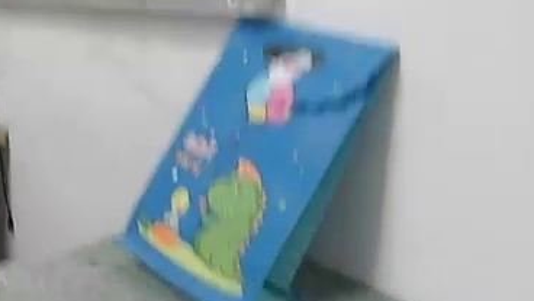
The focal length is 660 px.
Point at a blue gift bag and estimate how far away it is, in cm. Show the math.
Location: (228, 214)
Endpoints: (192, 298), (311, 32)
Size in the image = √((311 - 192)² + (298 - 32)²) = 291 px
Physical size ≈ 23.5 cm
Depth = focal length · physical size / size in the image = 660 · 23.5 / 291 = 53.3 cm
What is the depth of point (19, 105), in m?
0.952
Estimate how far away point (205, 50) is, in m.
0.641
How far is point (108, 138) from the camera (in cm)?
80.5
